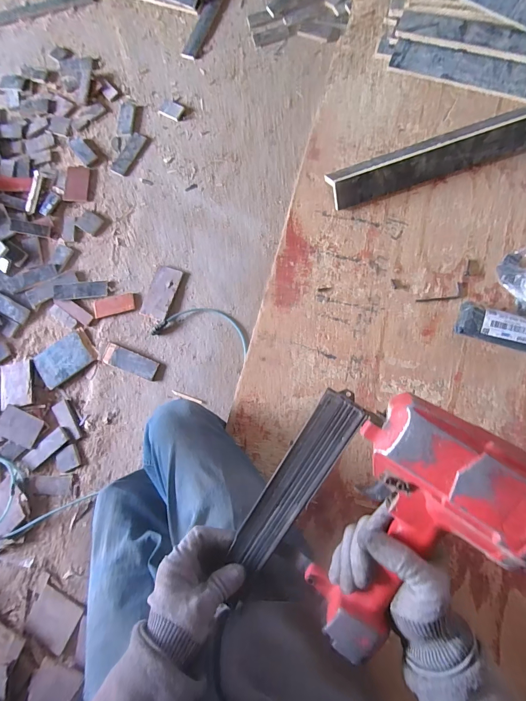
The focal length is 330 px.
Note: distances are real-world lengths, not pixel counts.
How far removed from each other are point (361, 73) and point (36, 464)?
4.935ft

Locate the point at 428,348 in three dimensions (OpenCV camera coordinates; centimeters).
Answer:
(27.2, -0.3, 54.3)

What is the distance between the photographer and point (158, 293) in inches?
50.44

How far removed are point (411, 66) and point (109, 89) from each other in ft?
4.599

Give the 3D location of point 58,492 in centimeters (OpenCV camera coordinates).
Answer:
(-73.8, 51.1, 119.1)

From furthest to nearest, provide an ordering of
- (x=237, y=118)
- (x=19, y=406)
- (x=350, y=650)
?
(x=237, y=118) > (x=19, y=406) > (x=350, y=650)

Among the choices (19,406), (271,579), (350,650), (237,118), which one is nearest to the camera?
(350,650)

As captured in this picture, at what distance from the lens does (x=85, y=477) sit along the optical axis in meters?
1.192

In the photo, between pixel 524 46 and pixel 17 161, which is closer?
pixel 524 46

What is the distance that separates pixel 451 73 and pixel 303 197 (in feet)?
1.143

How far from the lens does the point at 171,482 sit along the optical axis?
0.483 meters

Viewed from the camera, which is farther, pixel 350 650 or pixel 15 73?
pixel 15 73

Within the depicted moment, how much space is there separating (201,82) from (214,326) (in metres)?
1.079

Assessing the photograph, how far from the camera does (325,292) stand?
57.7 cm

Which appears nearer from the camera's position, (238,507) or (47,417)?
(238,507)

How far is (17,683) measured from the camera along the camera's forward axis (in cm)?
103.2

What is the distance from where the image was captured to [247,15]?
1.432 m

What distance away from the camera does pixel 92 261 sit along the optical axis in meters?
1.339

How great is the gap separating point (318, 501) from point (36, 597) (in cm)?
120.4

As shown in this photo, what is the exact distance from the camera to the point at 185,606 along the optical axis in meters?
0.324

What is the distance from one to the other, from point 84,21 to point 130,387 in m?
1.673

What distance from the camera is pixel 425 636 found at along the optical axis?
29.6 cm

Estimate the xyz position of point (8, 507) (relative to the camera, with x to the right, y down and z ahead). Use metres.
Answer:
(-0.866, 0.533, 1.124)
